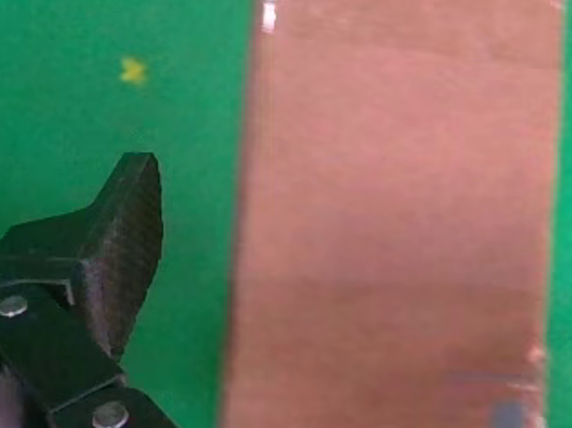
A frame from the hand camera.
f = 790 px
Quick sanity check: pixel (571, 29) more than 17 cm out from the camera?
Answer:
yes
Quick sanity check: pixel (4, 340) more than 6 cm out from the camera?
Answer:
yes
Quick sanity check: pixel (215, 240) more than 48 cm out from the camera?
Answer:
no
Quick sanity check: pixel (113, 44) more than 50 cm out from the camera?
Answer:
no
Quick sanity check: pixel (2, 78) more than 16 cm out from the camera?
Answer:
yes
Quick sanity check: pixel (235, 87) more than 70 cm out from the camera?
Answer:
no
